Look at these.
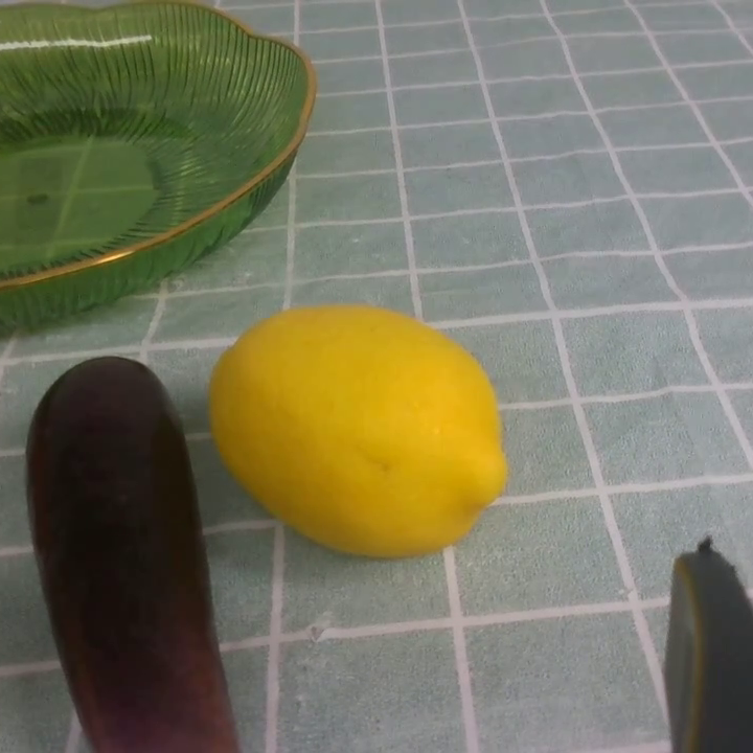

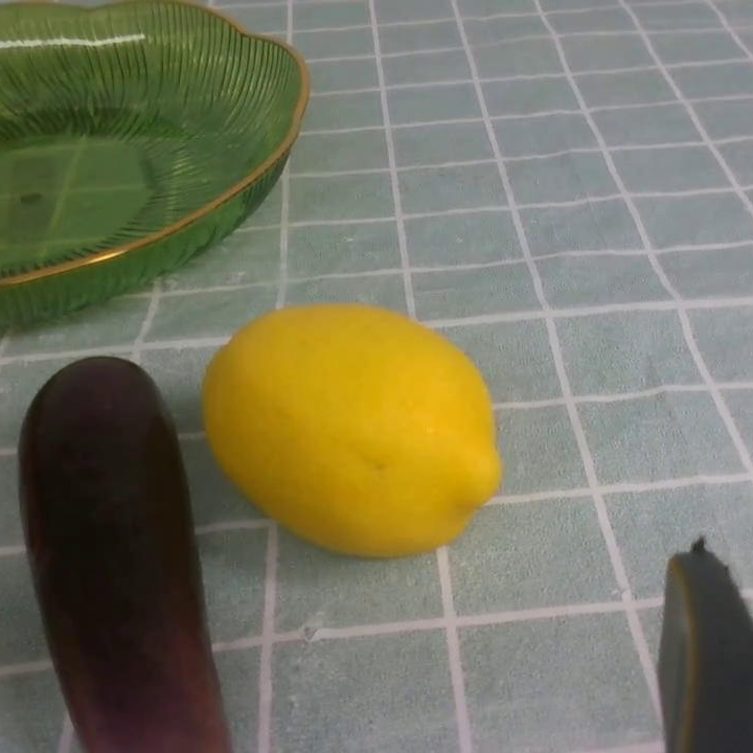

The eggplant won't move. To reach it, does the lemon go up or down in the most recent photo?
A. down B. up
A.
